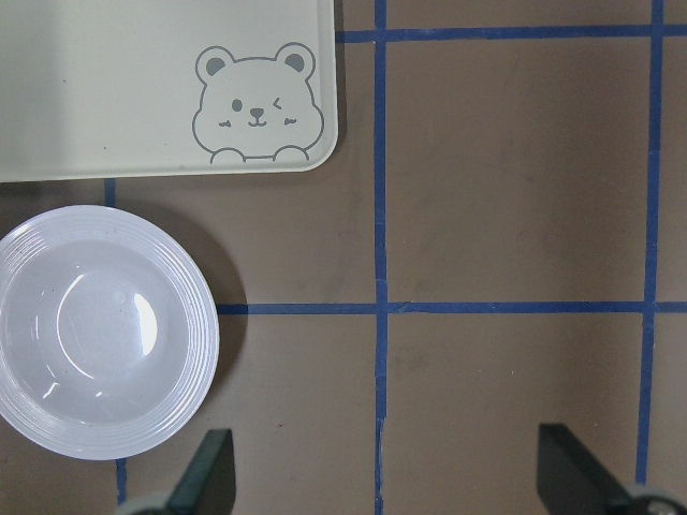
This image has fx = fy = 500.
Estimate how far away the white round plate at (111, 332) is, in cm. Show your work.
Actual size ~ 22.2 cm
Edge pixels: (109, 208), (109, 458)
Size in pixels = 458 - 208 = 250 px
Depth = focal length * actual size / size in pixels = 500 * 22.2 / 250 = 44.4 cm
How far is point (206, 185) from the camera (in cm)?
44.3
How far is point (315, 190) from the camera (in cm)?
44.1
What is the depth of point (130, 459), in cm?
46.7
